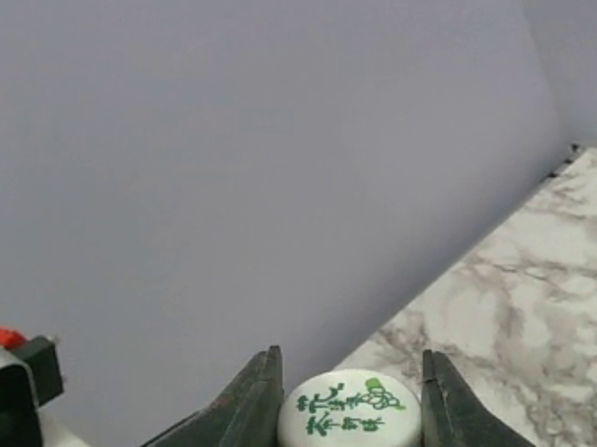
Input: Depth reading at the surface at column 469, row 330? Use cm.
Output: ~72.3 centimetres
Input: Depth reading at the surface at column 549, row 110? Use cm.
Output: ~88.0 centimetres
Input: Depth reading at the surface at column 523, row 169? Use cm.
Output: ~88.5 centimetres
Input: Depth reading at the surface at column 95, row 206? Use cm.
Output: ~67.0 centimetres
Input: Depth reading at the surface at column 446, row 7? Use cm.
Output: ~77.5 centimetres
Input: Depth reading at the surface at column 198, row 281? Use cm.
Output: ~73.2 centimetres
